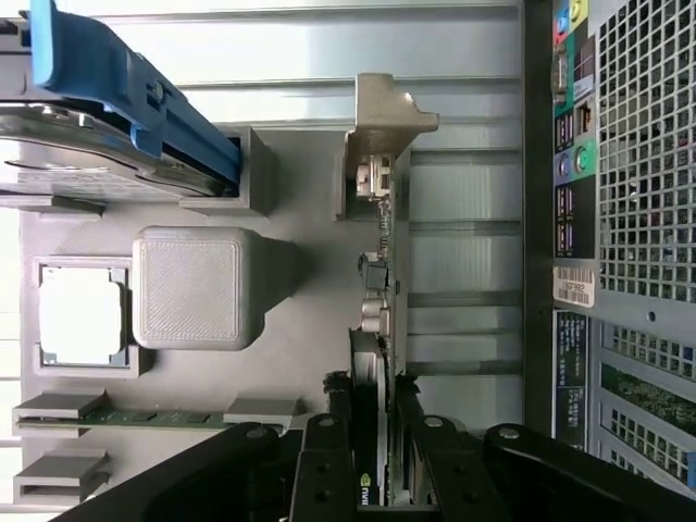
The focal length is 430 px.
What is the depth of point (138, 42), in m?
0.240
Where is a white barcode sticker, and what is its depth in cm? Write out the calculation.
Pixel: (574, 285)
Edge pixels: (573, 305), (574, 267)
Size in pixels = √((574 − 573)² + (305 − 267)²) = 38 px
True size ≈ 1.8 cm
Distance from the camera = focal length × true size ÷ size in pixels = 430 × 1.8 ÷ 38 = 20.4 cm
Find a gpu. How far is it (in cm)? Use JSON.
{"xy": [380, 314], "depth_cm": 14.8}
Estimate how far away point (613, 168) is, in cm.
16.8
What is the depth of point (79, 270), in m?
0.219
